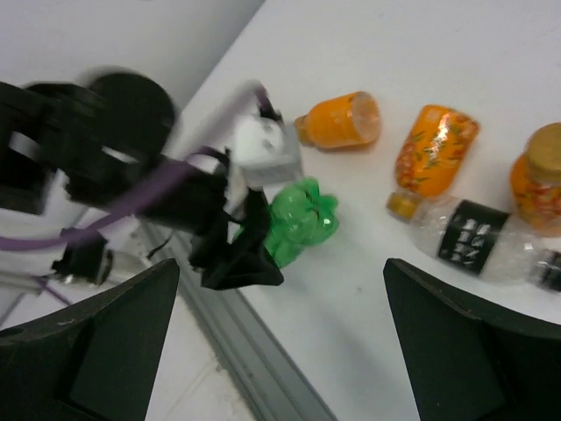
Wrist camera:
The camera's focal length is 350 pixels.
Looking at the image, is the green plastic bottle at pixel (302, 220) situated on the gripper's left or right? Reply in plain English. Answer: Hmm, right.
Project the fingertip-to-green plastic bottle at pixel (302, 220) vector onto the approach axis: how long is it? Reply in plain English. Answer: I'd say 11.4 cm.
